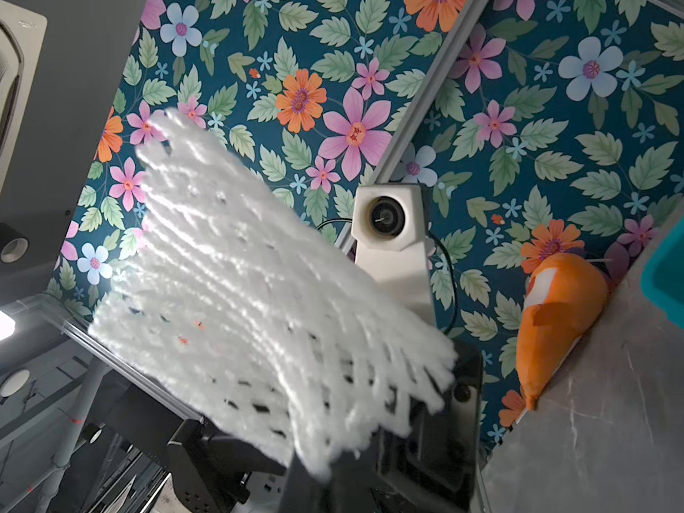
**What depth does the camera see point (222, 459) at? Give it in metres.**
0.366 m

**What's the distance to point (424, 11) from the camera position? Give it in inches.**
23.7 in

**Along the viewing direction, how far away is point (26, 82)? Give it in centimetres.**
146.6 cm

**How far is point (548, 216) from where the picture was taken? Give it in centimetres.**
66.2 cm

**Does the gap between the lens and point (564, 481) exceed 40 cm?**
Yep

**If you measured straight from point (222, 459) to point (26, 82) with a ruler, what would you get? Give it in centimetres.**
188.2 cm

